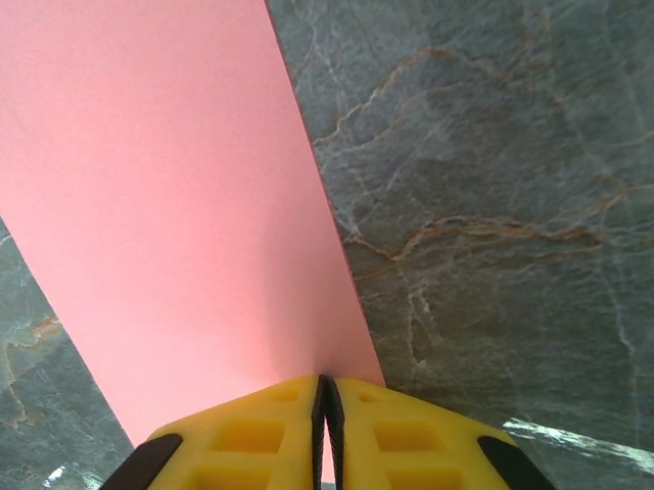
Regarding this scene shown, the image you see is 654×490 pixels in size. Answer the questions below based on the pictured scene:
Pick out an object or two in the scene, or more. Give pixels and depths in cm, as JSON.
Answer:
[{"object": "pink paper", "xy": [174, 204], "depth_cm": 8.6}]

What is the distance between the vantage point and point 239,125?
7.2 cm

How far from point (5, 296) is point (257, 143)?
11.6 centimetres

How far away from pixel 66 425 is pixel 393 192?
0.537 feet

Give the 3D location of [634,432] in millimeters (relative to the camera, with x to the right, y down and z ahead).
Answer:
(52, 33, 68)

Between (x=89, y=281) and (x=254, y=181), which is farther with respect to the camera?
(x=89, y=281)

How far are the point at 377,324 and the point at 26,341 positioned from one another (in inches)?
5.18

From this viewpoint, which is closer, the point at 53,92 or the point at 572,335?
the point at 572,335

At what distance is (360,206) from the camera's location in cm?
7.0

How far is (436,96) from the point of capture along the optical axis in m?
0.058

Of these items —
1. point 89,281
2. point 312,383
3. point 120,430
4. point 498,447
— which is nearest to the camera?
point 498,447

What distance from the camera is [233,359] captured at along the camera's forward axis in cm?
10.0

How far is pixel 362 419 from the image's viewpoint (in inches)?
2.70

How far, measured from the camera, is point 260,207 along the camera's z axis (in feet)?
0.256

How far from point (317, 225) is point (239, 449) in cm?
4.3

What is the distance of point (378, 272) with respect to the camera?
7.4cm

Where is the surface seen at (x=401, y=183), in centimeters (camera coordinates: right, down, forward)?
(1.1, -1.0, 6.6)

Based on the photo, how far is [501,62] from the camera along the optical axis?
0.054 meters
